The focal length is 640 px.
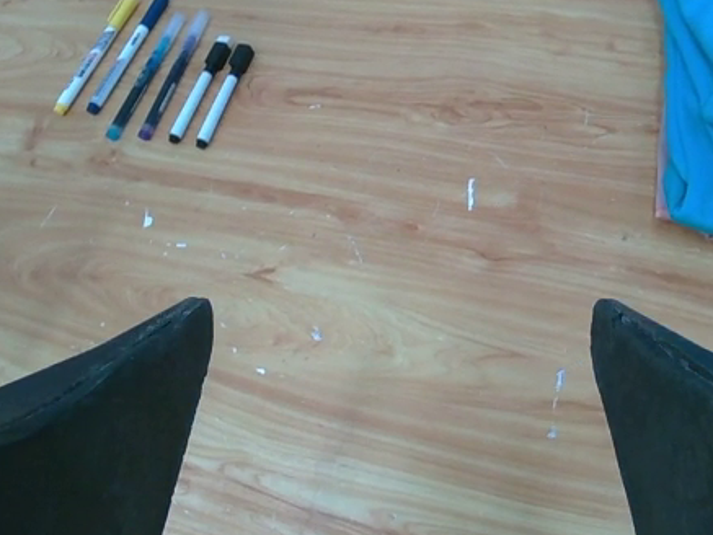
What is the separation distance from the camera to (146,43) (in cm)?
60.2

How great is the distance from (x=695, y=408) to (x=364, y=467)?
1.017 feet

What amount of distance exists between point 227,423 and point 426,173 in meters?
0.218

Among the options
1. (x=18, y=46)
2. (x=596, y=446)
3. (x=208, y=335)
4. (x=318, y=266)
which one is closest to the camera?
(x=208, y=335)

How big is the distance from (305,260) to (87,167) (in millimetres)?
229

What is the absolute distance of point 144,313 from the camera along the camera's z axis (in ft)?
1.551

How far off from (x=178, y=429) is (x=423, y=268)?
0.307 m

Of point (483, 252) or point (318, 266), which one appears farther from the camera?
point (318, 266)

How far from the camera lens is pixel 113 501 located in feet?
0.348

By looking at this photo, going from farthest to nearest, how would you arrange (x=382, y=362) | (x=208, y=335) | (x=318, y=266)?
1. (x=318, y=266)
2. (x=382, y=362)
3. (x=208, y=335)

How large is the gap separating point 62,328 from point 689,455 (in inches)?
18.58

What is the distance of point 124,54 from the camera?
58.9cm

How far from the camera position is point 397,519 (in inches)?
14.50

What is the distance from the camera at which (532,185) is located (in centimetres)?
43.3

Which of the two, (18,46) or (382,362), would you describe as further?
(18,46)

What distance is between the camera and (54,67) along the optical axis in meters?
0.619

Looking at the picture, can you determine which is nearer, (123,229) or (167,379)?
(167,379)

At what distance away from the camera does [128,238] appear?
0.506 metres

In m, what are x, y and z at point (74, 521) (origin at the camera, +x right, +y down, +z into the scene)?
(-0.040, 0.036, 0.094)

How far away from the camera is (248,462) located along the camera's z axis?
0.405 meters

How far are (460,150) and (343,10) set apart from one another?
0.192 meters

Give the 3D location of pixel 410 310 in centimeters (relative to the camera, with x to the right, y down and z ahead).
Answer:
(3.6, 2.8, 41.9)

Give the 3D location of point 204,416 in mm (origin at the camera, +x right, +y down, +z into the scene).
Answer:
(-97, 96, 426)
